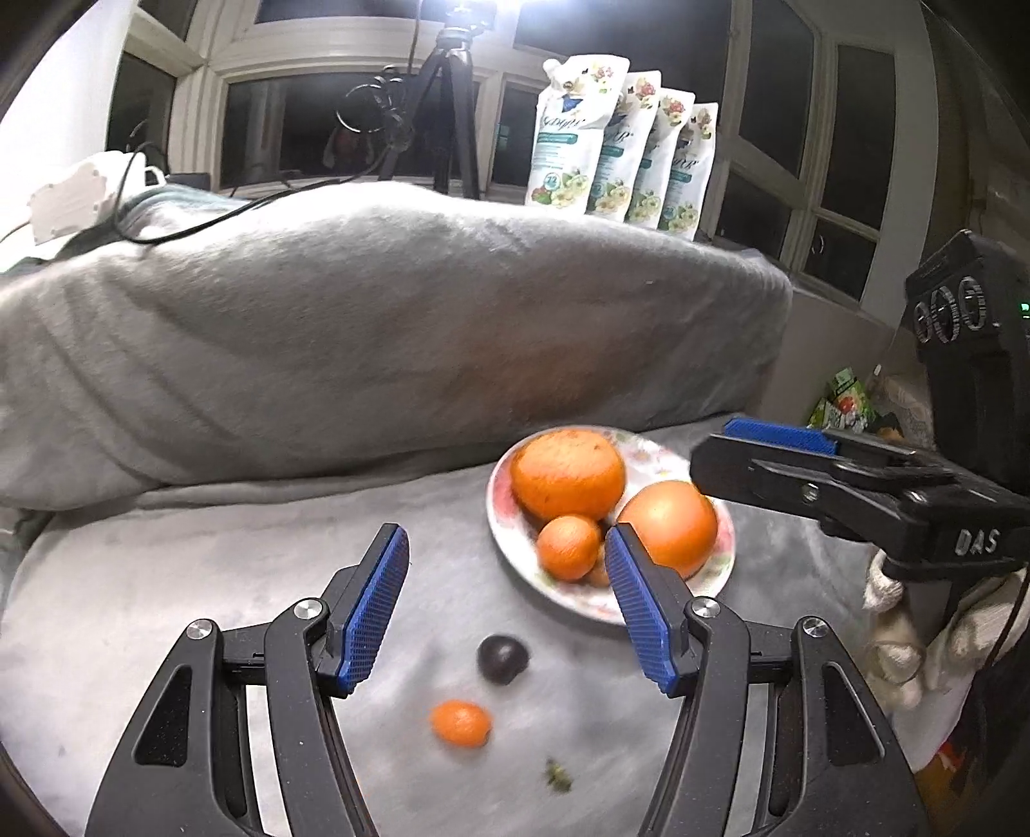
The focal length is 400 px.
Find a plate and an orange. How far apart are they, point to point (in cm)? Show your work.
Plate: pixel (649, 463), depth ~ 31.4 cm
Orange: pixel (566, 472), depth ~ 22.6 cm
Offset in the image plane ~ 8.3 cm
Depth offset = 31.4 - 22.6 = 8.8 cm
Total distance = sqrt(offset in the image plane**2 + depth offset**2) = sqrt(8.3**2 + 8.8**2) = 12.1 cm
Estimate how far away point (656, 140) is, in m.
0.391
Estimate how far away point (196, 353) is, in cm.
17.4
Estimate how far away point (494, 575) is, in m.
0.234
